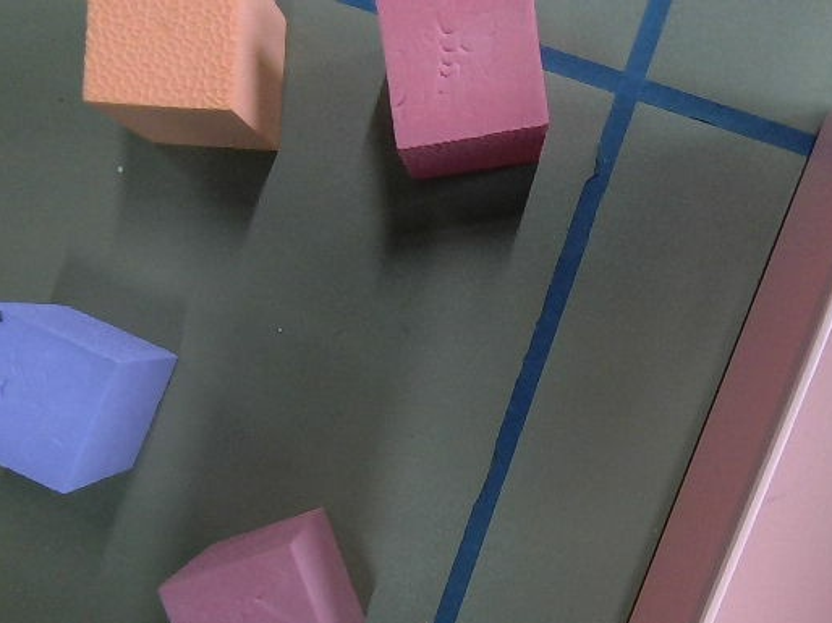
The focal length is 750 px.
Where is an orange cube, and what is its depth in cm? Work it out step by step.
Location: (188, 72)
Edges: (84, 64), (281, 75)
Size in the image = √((281 − 84)² + (75 − 64)²) = 197 px
Real size ≈ 8.1 cm
Distance = focal length × real size ÷ size in the image = 750 × 8.1 ÷ 197 = 30.8 cm
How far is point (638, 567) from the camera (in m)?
0.355
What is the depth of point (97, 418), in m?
0.302
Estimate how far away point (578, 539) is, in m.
0.355
